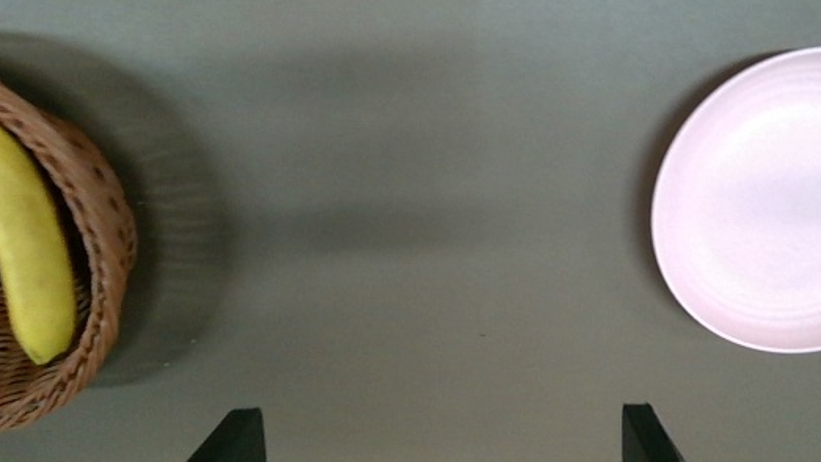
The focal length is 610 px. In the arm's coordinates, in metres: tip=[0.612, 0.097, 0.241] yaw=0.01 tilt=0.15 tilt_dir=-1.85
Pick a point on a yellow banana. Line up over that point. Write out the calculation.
Yellow banana: at (18, 212)
Spot straight below the gripper: (479, 191)
Gap right in the picture ~ -0.268 m
Gap up in the picture ~ 0.003 m
Picture right, in the arm's axes = (cos(yaw), sin(yaw)) = (cos(0.01), sin(0.01)) = (1.000, 0.010)
Picture up, in the arm's axes = (-sin(yaw), cos(yaw)) = (-0.010, 1.000)
Move = gap right * picture right + gap up * picture up = -0.268 * (1.000, 0.010) + 0.003 * (-0.010, 1.000) = (-0.268, 0.000) m
New position = tip + move = (0.612, 0.097) + (-0.268, 0.000) = (0.344, 0.097) m
Distance to move = sqrt((-0.268)**2 + 0.000**2) = 0.268 m
Lined up already (within 0.02 m)? 0.268 >= 0.02, so no
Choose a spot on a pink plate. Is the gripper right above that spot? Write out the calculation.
Pink plate: at (813, 208)
Spot straight below the gripper: (479, 191)
Gap right in the picture ~ 0.218 m
Gap up in the picture ~ -0.010 m
Picture right, in the arm's axes = (cos(yaw), sin(yaw)) = (cos(0.01), sin(0.01)) = (1.000, 0.010)
Picture up, in the arm's axes = (-sin(yaw), cos(yaw)) = (-0.010, 1.000)
Move = gap right * picture right + gap up * picture up = 0.218 * (1.000, 0.010) + (-0.010) * (-0.010, 1.000) = (0.218, -0.008) m
New position = tip + move = (0.612, 0.097) + (0.218, -0.008) = (0.830, 0.089) m
Distance to move = sqrt(0.218**2 + (-0.008)**2) = 0.218 m
Lined up (within 0.02 m)? 0.218 >= 0.02, so no
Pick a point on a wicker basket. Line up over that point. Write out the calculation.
Wicker basket: at (21, 390)
Spot straight below the gripper: (479, 191)
Gap right in the picture ~ -0.292 m
Gap up in the picture ~ -0.116 m
Picture right, in the arm's axes = (cos(yaw), sin(yaw)) = (cos(0.01), sin(0.01)) = (1.000, 0.010)
Picture up, in the arm's axes = (-sin(yaw), cos(yaw)) = (-0.010, 1.000)
Move = gap right * picture right + gap up * picture up = -0.292 * (1.000, 0.010) + (-0.116) * (-0.010, 1.000) = (-0.291, -0.119) m
New position = tip + move = (0.612, 0.097) + (-0.291, -0.119) = (0.321, -0.022) m
Distance to move = sqrt((-0.291)**2 + (-0.119)**2) = 0.314 m
Lined up already (within 0.02 m)? 0.314 >= 0.02, so no
